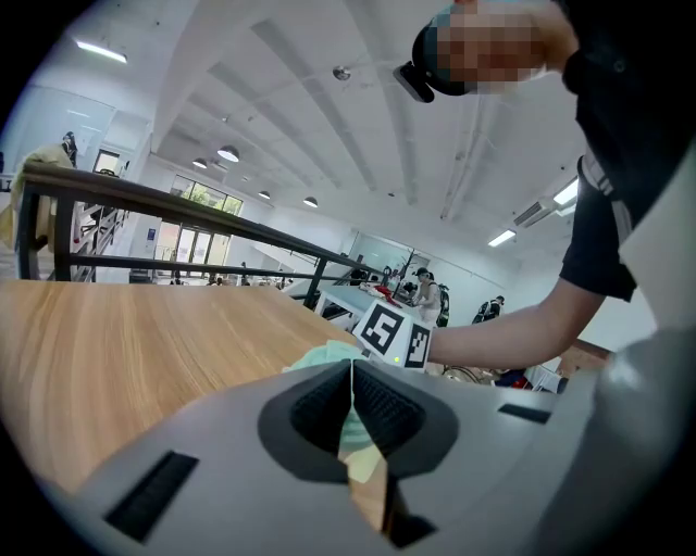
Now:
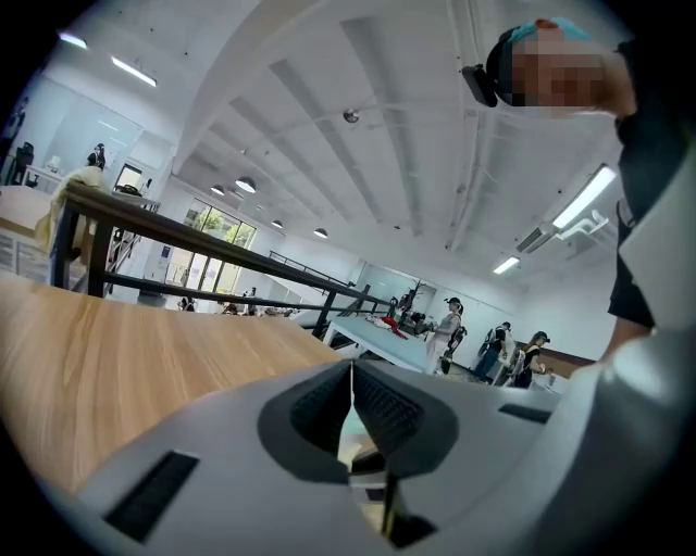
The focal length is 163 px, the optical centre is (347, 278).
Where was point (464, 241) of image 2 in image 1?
[460, 212]
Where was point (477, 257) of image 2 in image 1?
[473, 229]
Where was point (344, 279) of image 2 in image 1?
[336, 250]
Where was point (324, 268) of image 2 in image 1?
[315, 239]
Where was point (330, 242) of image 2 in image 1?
[320, 212]
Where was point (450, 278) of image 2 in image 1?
[444, 249]
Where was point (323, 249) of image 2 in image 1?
[313, 218]
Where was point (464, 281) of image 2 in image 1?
[459, 253]
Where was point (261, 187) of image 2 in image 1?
[246, 156]
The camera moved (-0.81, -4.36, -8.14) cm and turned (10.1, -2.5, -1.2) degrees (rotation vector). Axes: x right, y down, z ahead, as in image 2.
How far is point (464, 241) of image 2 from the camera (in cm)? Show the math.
In image 1: (460, 212)
Lens distortion: too large to triangulate
Depth ≈ 422.5 cm
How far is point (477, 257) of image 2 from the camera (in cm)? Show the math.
In image 1: (473, 229)
Lens distortion: too large to triangulate
Depth ≈ 453.1 cm
